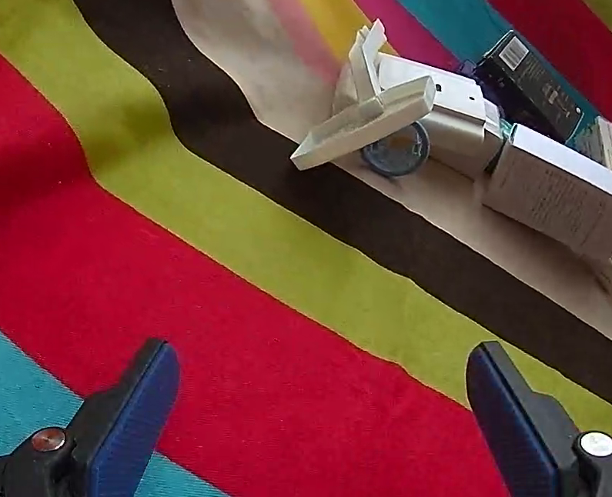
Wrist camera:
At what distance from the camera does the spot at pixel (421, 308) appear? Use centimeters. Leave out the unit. 18
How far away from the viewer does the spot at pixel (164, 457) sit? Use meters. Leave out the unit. 0.11
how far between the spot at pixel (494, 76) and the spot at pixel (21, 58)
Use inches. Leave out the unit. 11
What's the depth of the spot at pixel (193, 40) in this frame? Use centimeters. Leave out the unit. 20
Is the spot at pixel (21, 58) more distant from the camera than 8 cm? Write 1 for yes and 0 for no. 1
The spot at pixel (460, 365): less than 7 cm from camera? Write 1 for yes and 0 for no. 0
